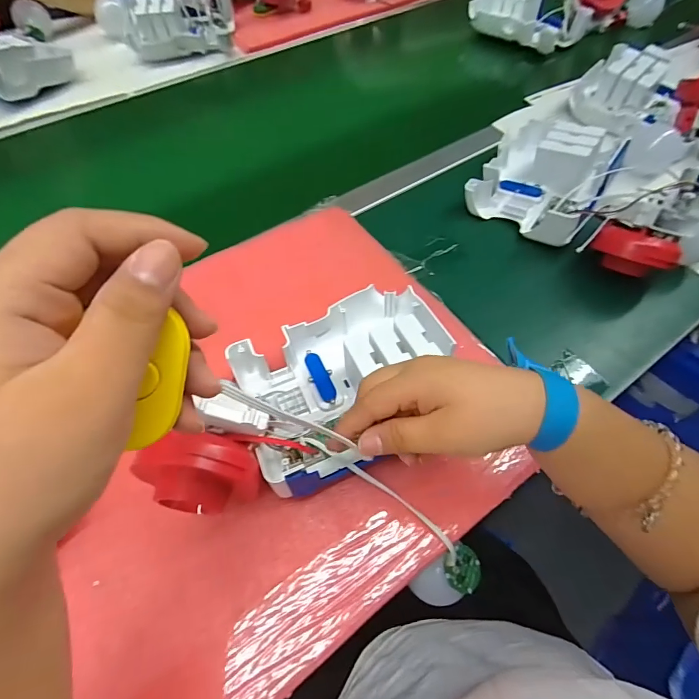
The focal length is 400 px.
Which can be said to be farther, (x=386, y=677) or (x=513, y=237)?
(x=513, y=237)

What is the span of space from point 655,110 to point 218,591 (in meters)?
0.82

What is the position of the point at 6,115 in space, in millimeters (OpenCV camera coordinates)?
(-542, -371, 640)

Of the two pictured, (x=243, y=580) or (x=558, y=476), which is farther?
(x=243, y=580)

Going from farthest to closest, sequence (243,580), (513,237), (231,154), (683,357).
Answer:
(231,154) → (683,357) → (513,237) → (243,580)

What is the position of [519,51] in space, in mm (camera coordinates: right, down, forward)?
(326, -571, 774)

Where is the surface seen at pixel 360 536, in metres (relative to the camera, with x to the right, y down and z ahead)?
(0.009, 0.145, 0.313)

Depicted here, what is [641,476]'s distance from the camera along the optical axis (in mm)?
242

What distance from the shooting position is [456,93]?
2.764 ft

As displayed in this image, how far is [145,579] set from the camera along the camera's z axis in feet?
0.97

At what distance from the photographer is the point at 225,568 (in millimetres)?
301

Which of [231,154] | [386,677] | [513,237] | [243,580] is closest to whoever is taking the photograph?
[243,580]

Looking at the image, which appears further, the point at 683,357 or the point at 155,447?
the point at 683,357

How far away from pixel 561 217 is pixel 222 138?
2.604 ft

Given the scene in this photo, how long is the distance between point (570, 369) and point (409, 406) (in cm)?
24.8

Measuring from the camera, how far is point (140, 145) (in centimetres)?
85.5

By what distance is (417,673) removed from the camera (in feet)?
1.09

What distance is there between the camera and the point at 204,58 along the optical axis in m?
0.73

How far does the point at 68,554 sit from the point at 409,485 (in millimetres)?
263

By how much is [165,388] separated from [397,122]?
0.91 meters

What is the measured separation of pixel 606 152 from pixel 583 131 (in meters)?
0.04

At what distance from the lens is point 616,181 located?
53.9cm

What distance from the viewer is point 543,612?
0.47 meters
